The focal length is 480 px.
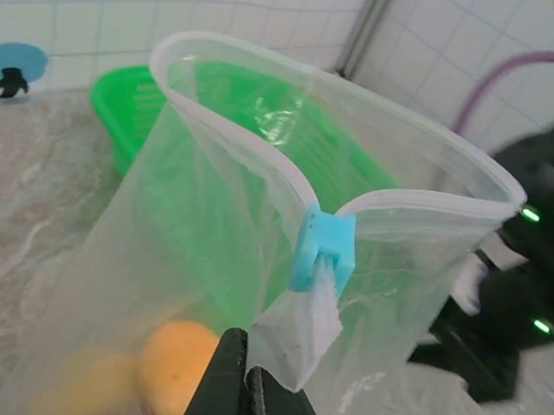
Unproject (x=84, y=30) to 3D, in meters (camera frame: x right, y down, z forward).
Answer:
(-0.251, -0.231, 0.601)

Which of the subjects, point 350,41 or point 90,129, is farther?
point 350,41

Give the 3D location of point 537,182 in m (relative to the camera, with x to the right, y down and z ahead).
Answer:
(0.135, -0.013, 0.259)

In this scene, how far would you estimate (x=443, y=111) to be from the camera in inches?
34.18

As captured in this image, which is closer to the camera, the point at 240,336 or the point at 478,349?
the point at 240,336

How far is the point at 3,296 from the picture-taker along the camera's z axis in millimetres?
394

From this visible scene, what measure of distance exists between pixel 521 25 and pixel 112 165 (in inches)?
25.03

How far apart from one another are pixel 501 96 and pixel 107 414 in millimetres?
732

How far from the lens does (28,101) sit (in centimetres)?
59.5

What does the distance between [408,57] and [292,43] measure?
0.710 feet

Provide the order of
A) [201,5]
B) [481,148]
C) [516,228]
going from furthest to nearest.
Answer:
[481,148]
[201,5]
[516,228]

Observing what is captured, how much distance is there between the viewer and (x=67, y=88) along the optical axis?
2.116ft

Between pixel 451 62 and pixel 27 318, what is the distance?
755 mm

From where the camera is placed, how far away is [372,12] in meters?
0.896

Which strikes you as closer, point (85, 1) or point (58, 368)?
point (58, 368)

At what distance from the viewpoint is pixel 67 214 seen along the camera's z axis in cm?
47.6

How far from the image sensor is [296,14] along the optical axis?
0.813m

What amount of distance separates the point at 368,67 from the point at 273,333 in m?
0.946

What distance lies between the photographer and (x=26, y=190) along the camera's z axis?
0.479 m

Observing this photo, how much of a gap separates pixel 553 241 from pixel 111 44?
58.3 centimetres

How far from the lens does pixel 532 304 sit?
30.7 cm

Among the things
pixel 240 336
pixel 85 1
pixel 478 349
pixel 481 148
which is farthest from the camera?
pixel 481 148

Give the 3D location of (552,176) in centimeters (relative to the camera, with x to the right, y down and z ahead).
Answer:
(14.2, -1.6, 25.8)
